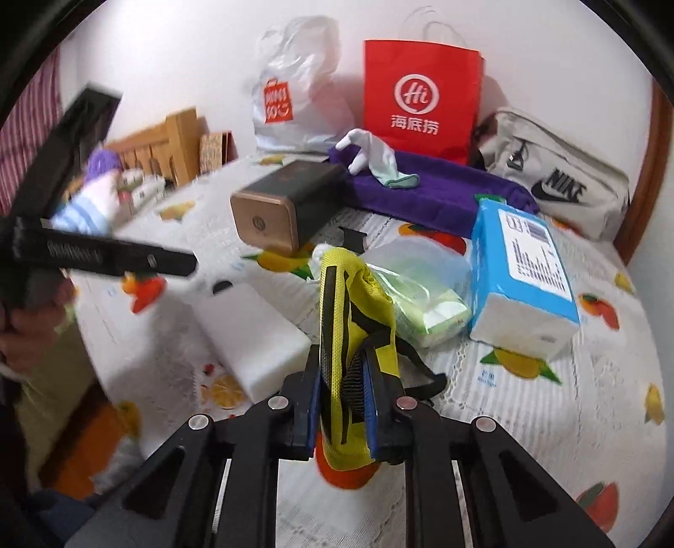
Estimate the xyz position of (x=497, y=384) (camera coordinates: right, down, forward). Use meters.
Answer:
(0.116, 0.073, 0.160)

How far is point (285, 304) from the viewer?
0.217m

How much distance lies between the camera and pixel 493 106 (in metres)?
0.402

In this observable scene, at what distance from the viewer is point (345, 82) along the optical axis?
505 millimetres

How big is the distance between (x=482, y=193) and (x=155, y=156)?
1354mm

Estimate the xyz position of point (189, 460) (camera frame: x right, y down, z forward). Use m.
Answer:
(-0.040, 0.045, 0.047)

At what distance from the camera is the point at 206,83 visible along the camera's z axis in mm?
640

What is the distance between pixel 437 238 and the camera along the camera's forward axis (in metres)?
0.290

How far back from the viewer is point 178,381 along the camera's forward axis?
0.522 feet

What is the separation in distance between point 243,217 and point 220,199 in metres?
0.160

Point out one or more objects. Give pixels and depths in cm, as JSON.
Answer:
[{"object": "yellow pouch", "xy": [358, 337], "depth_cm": 12.2}, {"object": "white sponge block", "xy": [252, 337], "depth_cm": 15.2}]

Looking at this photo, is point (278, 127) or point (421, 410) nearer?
point (421, 410)

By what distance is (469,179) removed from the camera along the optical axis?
0.412 metres

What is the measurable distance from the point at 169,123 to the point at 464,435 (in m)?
1.157

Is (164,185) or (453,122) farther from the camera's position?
(164,185)

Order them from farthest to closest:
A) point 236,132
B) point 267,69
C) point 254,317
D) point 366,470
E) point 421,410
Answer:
point 236,132 → point 267,69 → point 254,317 → point 366,470 → point 421,410

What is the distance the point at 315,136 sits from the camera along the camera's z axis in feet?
1.579

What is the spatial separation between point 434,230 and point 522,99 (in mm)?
454
